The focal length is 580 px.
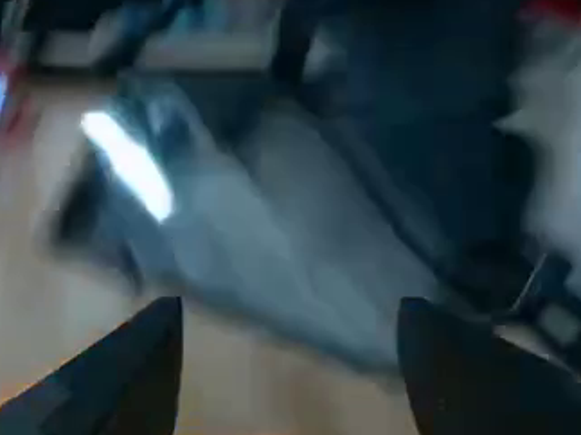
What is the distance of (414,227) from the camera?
6.34 inches

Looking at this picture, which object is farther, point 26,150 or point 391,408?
point 26,150

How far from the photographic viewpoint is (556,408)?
68mm

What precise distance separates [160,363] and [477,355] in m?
0.04

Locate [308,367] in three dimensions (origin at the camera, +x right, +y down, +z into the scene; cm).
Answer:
(1.0, 9.1, 35.6)

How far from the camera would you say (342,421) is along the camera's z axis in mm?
322

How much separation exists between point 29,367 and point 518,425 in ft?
0.99

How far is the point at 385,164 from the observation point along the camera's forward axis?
0.16m

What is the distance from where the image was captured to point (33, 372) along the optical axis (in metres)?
0.31

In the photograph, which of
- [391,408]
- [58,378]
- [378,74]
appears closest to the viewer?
[58,378]

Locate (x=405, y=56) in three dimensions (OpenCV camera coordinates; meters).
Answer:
(0.031, -0.044, 0.161)

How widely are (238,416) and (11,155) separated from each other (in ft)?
1.27

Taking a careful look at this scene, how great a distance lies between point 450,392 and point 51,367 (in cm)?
28.5

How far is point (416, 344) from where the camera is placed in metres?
0.09

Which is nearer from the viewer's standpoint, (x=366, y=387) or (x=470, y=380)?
(x=470, y=380)

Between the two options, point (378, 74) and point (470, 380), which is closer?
point (470, 380)

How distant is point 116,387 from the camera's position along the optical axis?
66 mm

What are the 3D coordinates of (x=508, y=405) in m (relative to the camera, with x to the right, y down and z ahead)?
(0.026, 0.022, 0.071)

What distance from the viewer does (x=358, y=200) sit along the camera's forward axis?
161 millimetres

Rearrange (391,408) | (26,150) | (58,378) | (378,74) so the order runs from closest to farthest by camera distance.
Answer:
(58,378) → (378,74) → (391,408) → (26,150)

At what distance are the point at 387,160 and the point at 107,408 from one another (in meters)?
0.12

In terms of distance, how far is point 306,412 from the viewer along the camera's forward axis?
322 mm
